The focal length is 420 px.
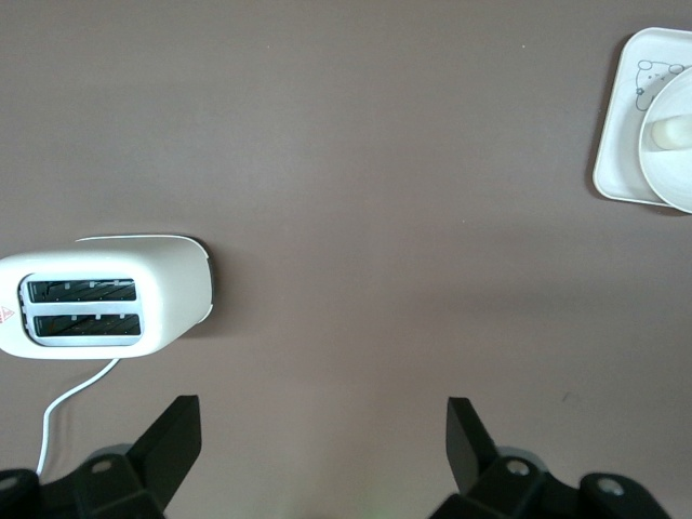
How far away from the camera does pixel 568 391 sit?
64.0cm

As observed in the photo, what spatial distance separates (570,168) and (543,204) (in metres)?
0.06

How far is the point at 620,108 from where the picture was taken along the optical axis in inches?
22.04

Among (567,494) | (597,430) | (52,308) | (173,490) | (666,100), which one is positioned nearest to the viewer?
(567,494)

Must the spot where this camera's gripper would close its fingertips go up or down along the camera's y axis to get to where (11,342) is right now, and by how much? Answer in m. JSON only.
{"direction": "down", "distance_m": 0.031}

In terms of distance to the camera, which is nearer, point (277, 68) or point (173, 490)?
point (173, 490)

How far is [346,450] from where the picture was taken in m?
0.67

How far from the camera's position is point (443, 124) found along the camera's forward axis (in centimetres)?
58.0

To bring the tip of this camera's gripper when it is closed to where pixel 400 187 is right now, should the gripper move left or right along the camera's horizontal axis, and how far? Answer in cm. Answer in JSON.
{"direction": "right", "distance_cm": 8.3}

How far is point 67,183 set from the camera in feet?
2.02

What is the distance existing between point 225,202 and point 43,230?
0.29 metres

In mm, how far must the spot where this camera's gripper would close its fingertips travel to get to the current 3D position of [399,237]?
464

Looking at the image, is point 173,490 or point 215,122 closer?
point 173,490

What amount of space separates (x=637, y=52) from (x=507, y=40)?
168 millimetres

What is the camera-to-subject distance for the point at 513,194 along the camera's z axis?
59.3 cm

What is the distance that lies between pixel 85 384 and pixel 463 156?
68.1 centimetres

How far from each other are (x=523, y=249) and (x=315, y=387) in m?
0.38

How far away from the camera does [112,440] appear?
0.69 m

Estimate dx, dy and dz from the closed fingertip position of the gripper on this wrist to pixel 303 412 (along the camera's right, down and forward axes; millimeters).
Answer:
(-63, 173, 500)

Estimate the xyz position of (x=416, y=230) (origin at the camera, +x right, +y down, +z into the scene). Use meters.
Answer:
(0.097, -0.048, 0.607)

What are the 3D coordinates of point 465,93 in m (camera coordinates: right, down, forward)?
(0.159, -0.234, 0.572)

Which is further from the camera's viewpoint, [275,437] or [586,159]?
[275,437]

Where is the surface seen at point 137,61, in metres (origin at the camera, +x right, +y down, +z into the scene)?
(-0.296, -0.284, 0.581)

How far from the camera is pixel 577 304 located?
61.5 centimetres

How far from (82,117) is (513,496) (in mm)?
707

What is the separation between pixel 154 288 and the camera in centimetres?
47.8

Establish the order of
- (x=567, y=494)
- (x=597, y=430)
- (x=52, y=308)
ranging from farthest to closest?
(x=597, y=430), (x=52, y=308), (x=567, y=494)
